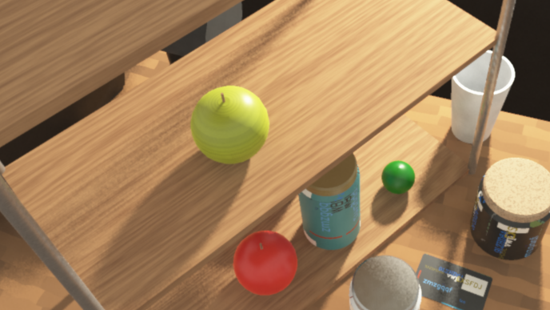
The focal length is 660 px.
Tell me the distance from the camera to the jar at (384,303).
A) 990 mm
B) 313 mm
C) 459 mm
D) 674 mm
D) 674 mm
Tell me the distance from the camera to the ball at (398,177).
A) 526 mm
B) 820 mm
B) 820 mm
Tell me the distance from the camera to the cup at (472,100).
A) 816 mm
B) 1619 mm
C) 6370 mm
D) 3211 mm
A) 816 mm
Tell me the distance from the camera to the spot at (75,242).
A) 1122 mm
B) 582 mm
B) 582 mm
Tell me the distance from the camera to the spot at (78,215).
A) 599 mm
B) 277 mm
A) 599 mm
